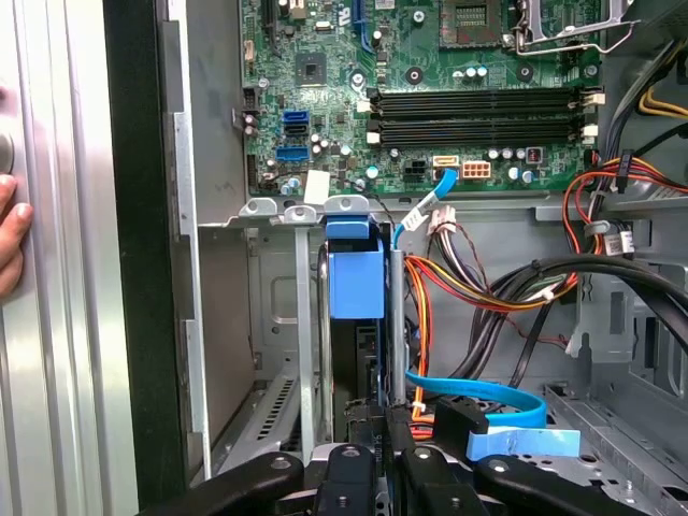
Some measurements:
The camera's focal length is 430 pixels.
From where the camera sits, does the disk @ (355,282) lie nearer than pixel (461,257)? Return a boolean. true
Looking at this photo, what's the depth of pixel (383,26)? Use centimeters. Pixel (383,26) lies at roughly 29.1 centimeters from the camera.
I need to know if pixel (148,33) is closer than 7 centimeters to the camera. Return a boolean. false
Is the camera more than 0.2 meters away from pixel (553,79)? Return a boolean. true
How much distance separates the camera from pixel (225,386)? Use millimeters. Pixel (225,386) has a depth from the camera of 251 millimeters.
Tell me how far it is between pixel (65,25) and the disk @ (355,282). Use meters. The actual distance between pixel (65,25) and the disk @ (355,282) is close to 0.324 meters.
